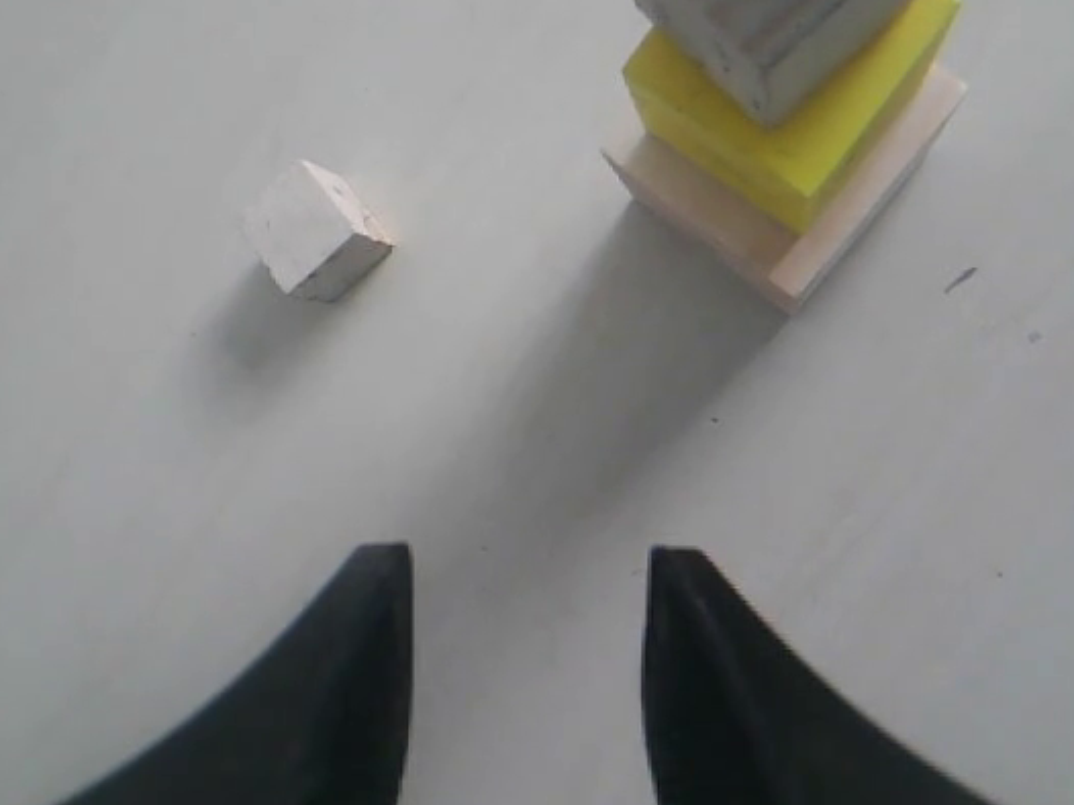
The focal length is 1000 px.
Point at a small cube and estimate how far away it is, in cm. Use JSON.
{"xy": [311, 229], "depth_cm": 39.5}
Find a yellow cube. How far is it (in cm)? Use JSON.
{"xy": [787, 168], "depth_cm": 25.3}
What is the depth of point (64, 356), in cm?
46.8
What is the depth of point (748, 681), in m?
0.09
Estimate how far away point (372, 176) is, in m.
0.43
